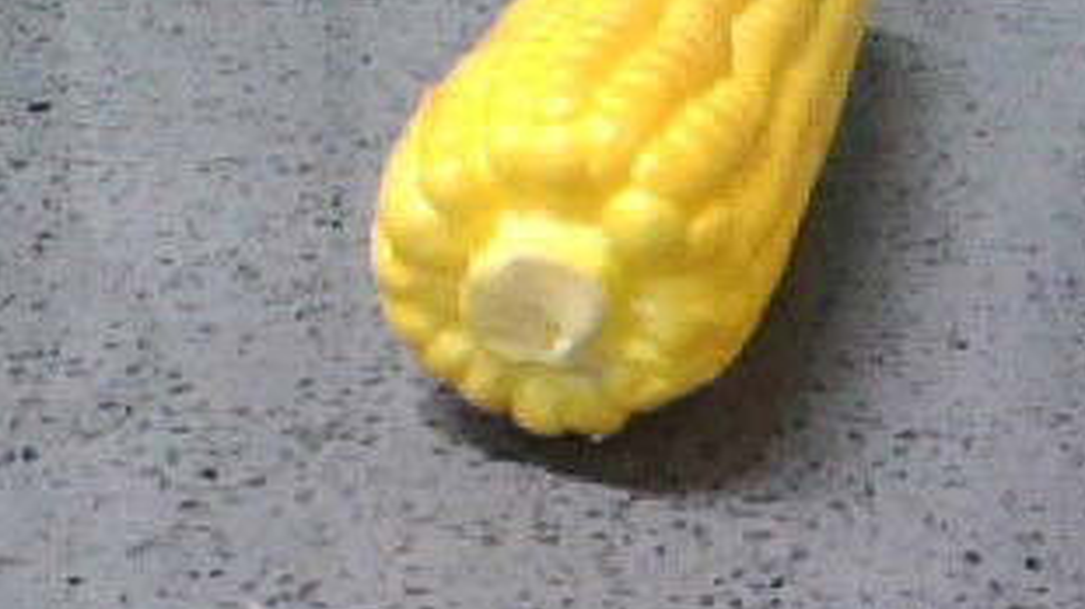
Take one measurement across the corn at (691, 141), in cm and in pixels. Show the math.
Actual span ≈ 4.6 cm
Opposite edges: (495, 24), (807, 211)
Span in the image = sqrt((807 - 495)^2 + (211 - 24)^2) = 364 px
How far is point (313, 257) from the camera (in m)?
0.248
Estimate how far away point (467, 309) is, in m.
0.200
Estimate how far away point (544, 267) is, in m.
0.194
